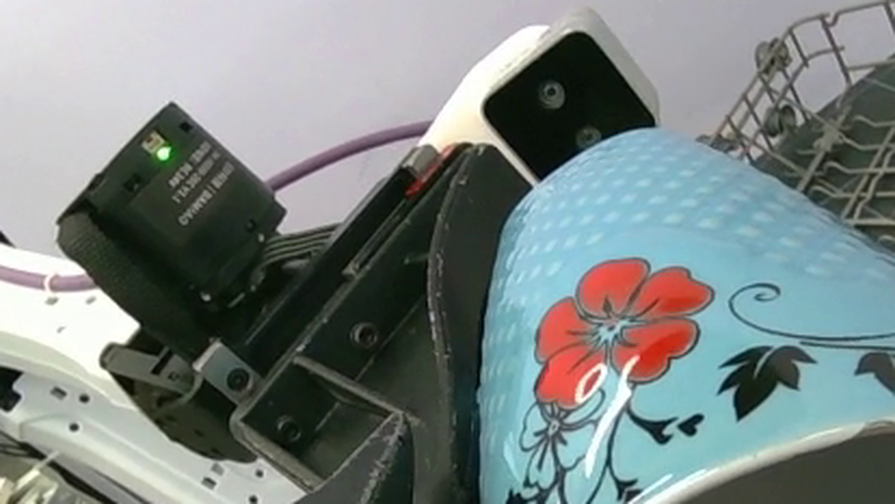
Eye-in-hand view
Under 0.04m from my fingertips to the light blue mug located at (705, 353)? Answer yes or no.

no

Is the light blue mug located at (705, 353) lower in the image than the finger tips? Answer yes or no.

no

